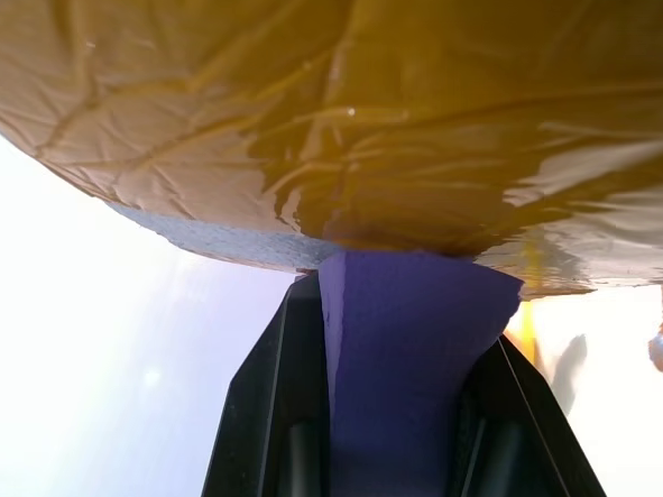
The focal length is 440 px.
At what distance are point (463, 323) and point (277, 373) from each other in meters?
0.028

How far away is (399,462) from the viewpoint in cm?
6.6

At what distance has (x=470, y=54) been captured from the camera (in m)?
0.037

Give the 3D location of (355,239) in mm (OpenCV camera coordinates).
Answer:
(3, -1, 65)

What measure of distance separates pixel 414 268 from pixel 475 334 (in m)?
0.014

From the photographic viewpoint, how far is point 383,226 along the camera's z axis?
6.1 cm

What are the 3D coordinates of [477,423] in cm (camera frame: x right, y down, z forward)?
(2.1, 2.5, 6.3)

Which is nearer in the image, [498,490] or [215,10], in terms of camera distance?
[215,10]

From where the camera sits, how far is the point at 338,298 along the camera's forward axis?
2.49 inches

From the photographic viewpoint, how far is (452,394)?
6.6 cm

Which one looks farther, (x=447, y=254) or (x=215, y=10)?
(x=447, y=254)

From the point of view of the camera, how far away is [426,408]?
0.213 ft

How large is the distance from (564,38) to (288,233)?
0.045m

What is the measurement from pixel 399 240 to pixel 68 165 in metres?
0.052

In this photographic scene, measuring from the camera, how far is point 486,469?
0.064 metres

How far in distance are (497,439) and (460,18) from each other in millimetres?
55

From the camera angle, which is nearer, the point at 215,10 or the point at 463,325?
the point at 215,10

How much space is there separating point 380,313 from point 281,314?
0.078ft

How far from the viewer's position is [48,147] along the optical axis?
0.064 meters

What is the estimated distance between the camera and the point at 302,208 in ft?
0.198

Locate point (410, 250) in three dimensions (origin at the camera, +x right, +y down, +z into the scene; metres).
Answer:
(0.011, 0.000, 0.065)
